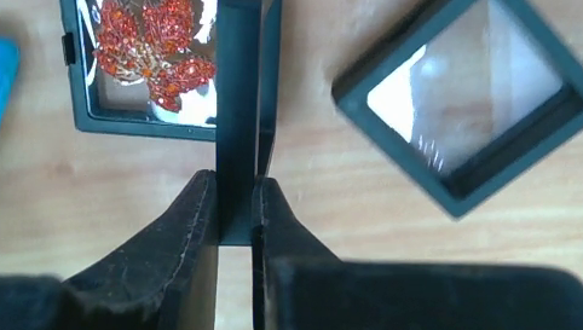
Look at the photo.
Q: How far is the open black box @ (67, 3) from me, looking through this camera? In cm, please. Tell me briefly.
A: The depth is 17.4 cm.
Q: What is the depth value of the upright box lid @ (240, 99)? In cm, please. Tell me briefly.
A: It's roughly 12.3 cm from the lens.
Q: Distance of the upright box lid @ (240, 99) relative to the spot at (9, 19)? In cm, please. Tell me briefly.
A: roughly 12.6 cm
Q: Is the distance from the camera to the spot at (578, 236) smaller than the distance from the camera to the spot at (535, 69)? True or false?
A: False.
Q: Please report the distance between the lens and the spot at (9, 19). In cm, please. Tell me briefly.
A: 19.1 cm, roughly.
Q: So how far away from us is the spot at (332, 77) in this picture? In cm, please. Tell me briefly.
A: About 20.0 cm.
